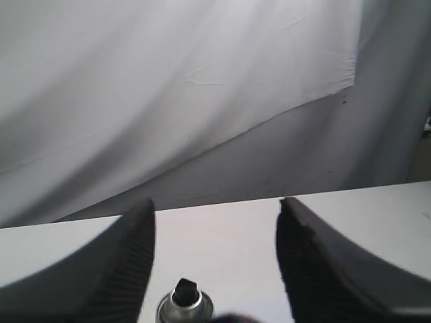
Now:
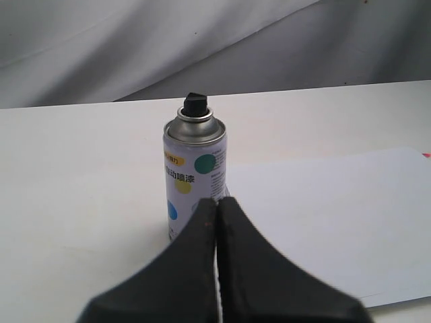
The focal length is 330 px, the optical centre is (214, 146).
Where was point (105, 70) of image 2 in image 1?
[102, 171]
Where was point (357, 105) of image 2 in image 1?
[341, 218]
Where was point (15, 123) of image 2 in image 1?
[13, 245]
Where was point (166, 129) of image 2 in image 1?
[158, 311]
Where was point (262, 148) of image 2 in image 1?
[251, 276]
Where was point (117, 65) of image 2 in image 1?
[114, 166]
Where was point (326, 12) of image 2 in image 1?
[308, 113]
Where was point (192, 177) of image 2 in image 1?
out of view
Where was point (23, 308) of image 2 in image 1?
out of view
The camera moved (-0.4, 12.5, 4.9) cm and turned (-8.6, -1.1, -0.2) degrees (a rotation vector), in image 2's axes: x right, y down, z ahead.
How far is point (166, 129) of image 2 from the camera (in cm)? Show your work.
In image 1: (158, 311)
Lens distortion: small
With the camera's turn undone = (158, 311) rotated by (8.6, 1.1, 0.2) degrees = (167, 252)
Parallax in y = 252 - 129 = 123 px
Pixels from centre = 252 - 146 = 106 px
Depth = (focal length * move down - pixels from centre * move ahead) / parallax = (330 * 12.5 - 106 * 4.9) / 123 = (4125 - 519.4) / 123 = 3605.6 / 123 = 29.3 cm
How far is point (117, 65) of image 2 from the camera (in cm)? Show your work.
In image 1: (114, 166)
Lens distortion: small
With the camera's turn undone = (114, 166) rotated by (8.6, 1.1, 0.2) degrees = (121, 116)
Parallax in y = 116 - 65 = 51 px
Pixels from centre = 116 - 146 = -30 px
Depth = (focal length * move down - pixels from centre * move ahead) / parallax = (330 * 12.5 - (-30) * 4.9) / 51 = (4125 - (-147)) / 51 = 4272 / 51 = 83.8 cm
